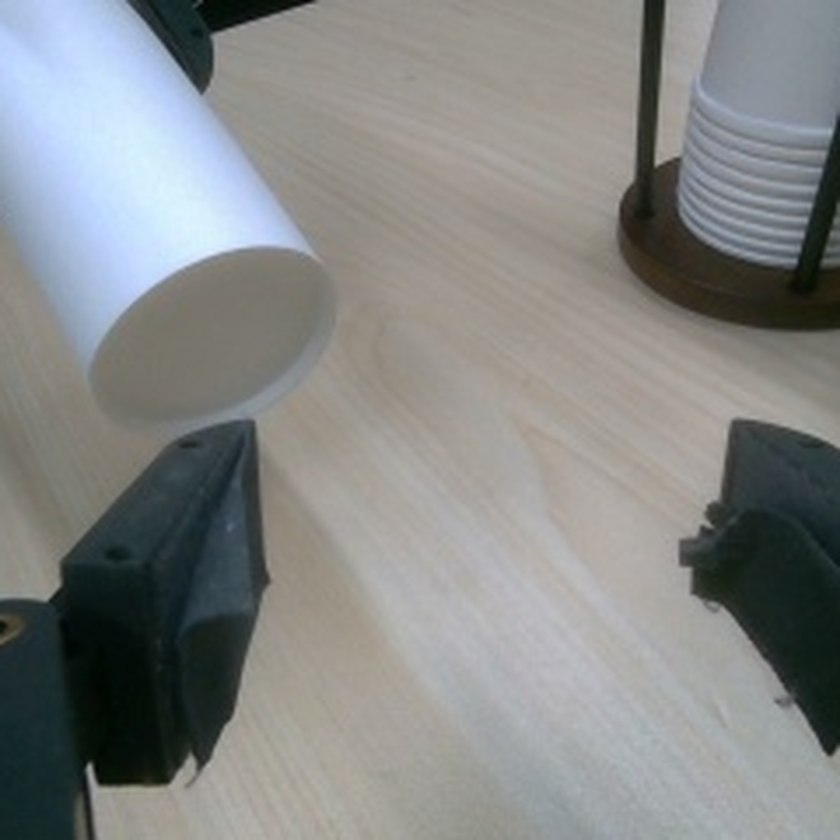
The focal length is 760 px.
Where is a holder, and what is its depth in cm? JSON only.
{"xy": [803, 278], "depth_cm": 23.2}
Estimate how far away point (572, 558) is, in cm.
18.9
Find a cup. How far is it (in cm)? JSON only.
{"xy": [127, 201], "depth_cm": 13.9}
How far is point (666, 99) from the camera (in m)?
0.373
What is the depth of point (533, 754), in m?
0.156
